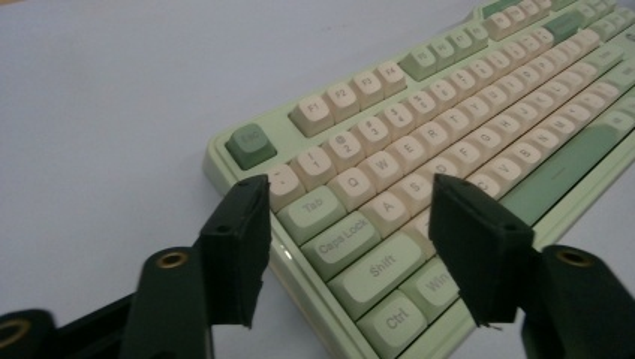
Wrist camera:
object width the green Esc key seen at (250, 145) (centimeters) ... 1.8
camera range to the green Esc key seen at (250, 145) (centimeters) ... 15.4
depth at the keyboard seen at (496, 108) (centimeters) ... 19.5
